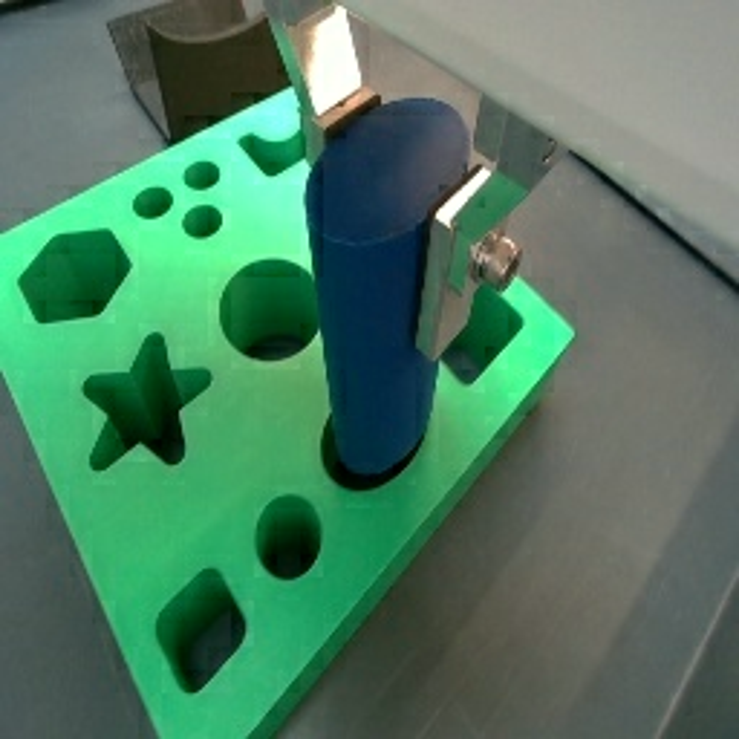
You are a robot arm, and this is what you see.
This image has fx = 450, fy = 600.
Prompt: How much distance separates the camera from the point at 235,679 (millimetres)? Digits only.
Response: 157

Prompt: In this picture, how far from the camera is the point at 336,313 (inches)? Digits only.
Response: 5.1

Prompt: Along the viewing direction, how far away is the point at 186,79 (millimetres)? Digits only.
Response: 330

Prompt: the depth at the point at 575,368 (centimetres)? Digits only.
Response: 29.5

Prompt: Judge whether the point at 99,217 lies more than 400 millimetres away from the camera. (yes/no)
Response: no

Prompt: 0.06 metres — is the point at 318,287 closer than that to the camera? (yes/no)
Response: no

